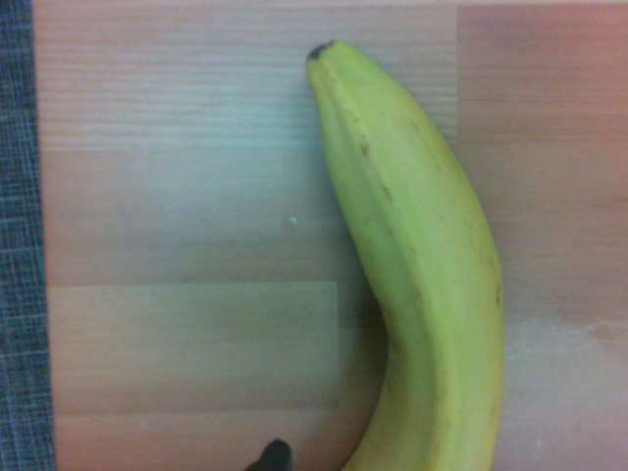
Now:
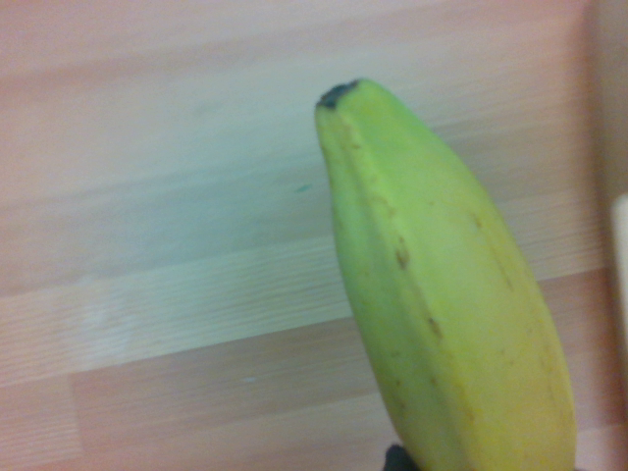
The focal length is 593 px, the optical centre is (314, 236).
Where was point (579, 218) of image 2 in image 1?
out of view
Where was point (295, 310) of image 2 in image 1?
out of view
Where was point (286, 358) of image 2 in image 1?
out of view
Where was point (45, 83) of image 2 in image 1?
out of view
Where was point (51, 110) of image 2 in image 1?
out of view
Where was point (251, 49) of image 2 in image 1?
out of view
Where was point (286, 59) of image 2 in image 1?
out of view
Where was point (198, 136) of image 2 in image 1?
out of view
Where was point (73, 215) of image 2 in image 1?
out of view
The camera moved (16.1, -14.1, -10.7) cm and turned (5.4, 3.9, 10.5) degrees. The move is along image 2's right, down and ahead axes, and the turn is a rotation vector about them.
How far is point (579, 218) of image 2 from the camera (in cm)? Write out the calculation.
Match in image 1: out of view, so can't triangulate
Estimated depth ≈ 30.9 cm
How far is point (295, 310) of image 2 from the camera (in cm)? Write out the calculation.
Match in image 1: out of view, so can't triangulate
Estimated depth ≈ 29.9 cm
